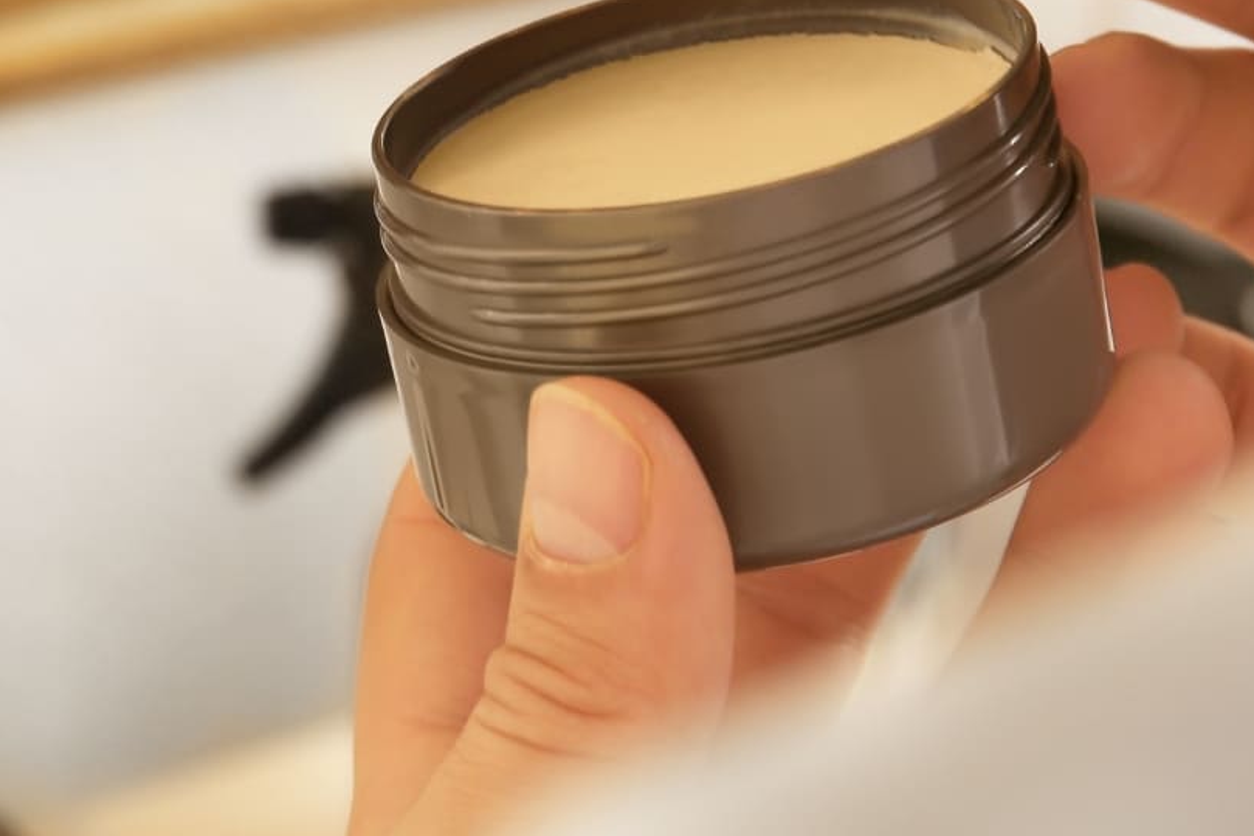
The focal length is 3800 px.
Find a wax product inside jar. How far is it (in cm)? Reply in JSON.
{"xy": [702, 118], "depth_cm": 44.2}
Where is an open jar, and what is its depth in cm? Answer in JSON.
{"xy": [761, 281], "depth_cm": 39.1}
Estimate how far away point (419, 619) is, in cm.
44.6
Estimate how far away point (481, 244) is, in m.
0.400
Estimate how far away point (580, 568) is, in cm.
38.7
